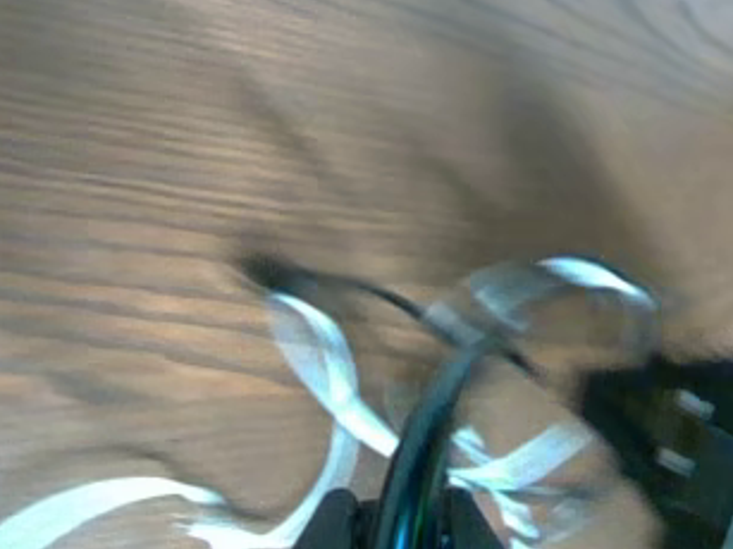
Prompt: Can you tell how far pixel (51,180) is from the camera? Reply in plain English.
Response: Around 12.4 inches.

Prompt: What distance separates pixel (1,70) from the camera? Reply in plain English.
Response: Depth: 12.3 inches.

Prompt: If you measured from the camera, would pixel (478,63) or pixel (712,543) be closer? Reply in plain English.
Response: Should be pixel (712,543).

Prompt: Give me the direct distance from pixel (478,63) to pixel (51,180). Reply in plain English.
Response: Best guess: 10.2 inches.

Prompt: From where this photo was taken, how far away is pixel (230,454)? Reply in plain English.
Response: 13.1 inches from the camera.

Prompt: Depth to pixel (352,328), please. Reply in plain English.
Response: Roughly 14.9 inches from the viewpoint.

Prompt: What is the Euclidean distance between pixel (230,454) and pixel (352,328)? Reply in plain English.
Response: About 3.3 inches apart.

